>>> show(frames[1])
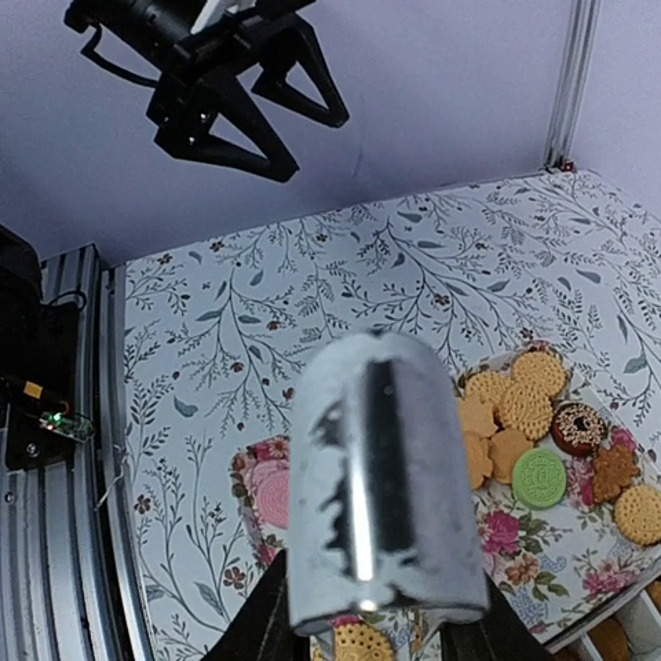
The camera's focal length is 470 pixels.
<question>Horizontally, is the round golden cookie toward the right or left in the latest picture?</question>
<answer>right</answer>
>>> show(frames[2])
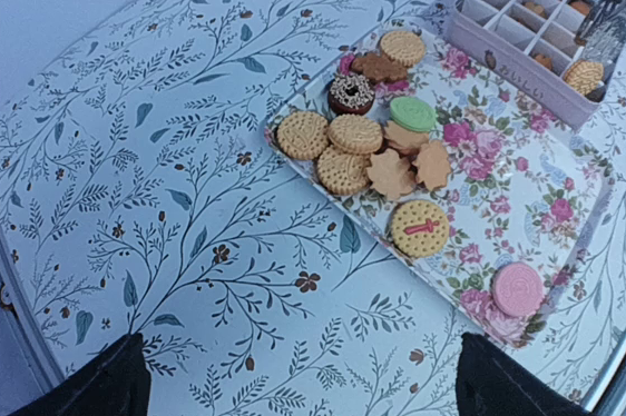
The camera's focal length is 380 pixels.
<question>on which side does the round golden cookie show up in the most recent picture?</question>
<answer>right</answer>
